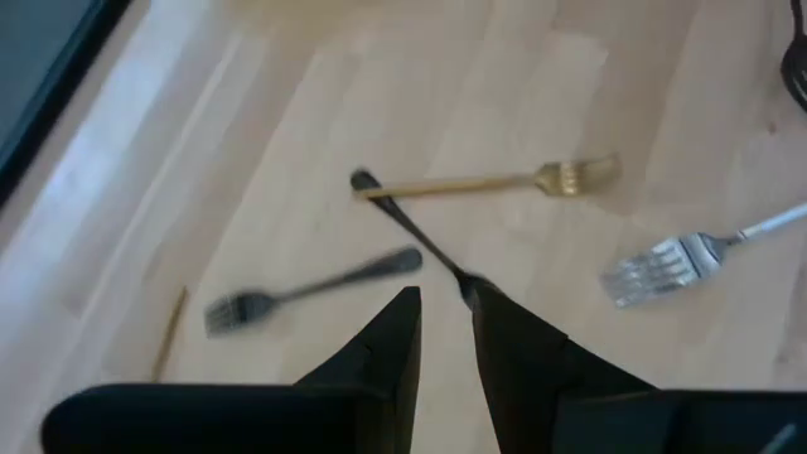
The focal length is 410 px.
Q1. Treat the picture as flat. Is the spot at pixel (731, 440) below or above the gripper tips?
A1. below

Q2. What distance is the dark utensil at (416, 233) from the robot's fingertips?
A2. 187 millimetres

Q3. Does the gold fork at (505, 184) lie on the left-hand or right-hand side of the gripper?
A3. right

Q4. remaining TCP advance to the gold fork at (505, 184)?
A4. 191 millimetres

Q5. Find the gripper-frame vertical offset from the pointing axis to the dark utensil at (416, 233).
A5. down by 47 millimetres

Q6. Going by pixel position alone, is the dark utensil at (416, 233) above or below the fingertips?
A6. above

